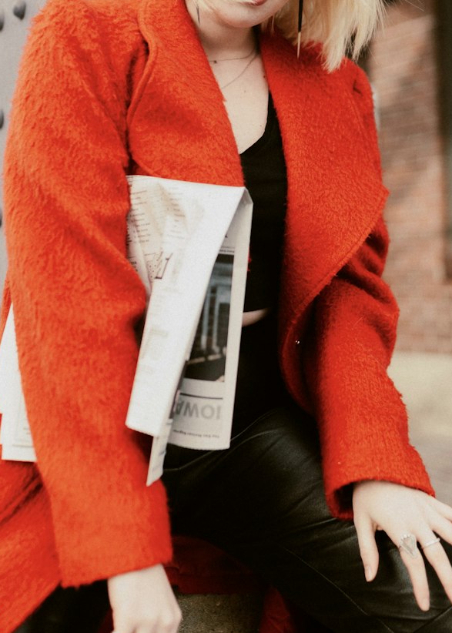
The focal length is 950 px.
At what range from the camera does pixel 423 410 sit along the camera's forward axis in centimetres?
753

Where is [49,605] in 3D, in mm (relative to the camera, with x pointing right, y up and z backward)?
(-257, -420, -1420)

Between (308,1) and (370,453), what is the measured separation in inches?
35.5

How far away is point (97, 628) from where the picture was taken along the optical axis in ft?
4.98

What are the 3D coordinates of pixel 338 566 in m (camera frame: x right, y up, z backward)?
(0.18, -0.39, -1.53)

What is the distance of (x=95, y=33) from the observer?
4.94 feet

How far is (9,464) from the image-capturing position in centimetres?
146

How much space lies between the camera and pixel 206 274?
1.41 metres

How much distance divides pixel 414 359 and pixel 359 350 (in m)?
6.61

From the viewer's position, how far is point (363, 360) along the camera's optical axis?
167 cm

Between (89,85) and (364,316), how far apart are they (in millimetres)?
656

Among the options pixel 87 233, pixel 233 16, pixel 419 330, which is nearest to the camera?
pixel 87 233

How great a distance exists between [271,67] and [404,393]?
645cm

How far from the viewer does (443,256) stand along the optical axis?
7.98 m

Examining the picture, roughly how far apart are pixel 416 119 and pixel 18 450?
287 inches

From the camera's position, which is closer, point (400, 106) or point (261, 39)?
point (261, 39)

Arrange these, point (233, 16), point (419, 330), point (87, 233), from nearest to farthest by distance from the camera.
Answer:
point (87, 233)
point (233, 16)
point (419, 330)

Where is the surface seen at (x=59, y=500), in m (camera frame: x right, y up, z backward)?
(-0.23, -0.25, -1.32)

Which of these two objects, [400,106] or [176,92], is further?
[400,106]

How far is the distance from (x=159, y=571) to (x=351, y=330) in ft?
1.92

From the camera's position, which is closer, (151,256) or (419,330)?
(151,256)

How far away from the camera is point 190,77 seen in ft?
5.20

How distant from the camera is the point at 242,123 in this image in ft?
5.64
